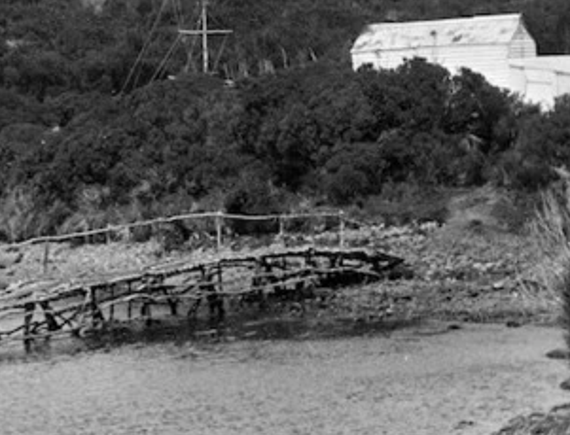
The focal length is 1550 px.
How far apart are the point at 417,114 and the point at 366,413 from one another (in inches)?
1249

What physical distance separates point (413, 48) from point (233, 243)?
55.9ft

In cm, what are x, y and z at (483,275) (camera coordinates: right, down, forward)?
(552, 160, 4381)

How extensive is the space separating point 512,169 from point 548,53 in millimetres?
25458

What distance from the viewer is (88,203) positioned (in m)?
58.7

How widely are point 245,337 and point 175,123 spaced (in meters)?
26.1

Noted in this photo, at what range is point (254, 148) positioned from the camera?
193ft

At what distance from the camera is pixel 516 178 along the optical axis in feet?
170

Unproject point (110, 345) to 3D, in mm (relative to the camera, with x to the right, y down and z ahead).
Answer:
(-4153, 3053, 36912)

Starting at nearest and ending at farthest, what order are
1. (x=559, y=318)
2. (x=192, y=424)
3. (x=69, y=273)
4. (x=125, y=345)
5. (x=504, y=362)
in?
1. (x=559, y=318)
2. (x=192, y=424)
3. (x=504, y=362)
4. (x=125, y=345)
5. (x=69, y=273)

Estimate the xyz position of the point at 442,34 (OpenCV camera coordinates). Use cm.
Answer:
(647, -754, 6460)

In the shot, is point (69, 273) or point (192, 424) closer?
point (192, 424)

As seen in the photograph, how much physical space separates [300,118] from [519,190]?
983 cm

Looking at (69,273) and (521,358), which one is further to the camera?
(69,273)

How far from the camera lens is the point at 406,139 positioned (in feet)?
183

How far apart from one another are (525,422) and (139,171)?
37325 millimetres

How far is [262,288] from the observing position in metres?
43.7

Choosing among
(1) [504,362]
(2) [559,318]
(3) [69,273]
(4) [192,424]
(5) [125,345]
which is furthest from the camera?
(3) [69,273]

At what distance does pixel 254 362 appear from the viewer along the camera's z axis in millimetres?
33003

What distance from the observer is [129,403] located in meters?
28.3

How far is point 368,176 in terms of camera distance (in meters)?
55.2

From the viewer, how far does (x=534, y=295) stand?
38147 mm

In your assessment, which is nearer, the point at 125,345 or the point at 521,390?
the point at 521,390
